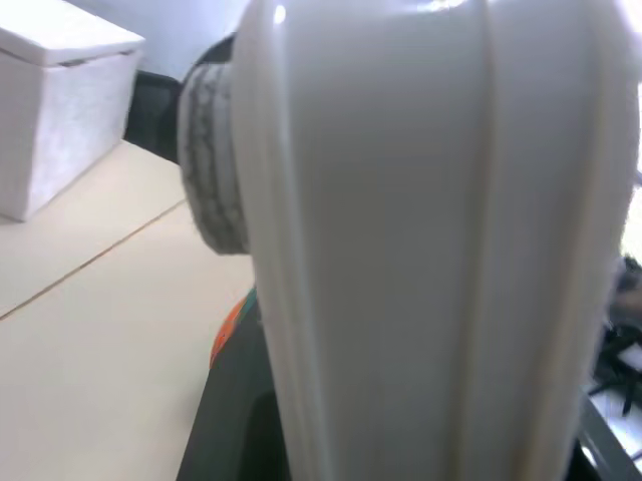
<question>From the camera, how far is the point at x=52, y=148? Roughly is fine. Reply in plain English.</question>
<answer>About 349 mm.</answer>
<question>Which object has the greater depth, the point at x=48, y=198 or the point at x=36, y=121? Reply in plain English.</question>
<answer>The point at x=48, y=198 sits farther back.</answer>
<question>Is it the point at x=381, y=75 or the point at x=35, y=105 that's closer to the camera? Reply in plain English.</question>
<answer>The point at x=381, y=75 is in front.</answer>
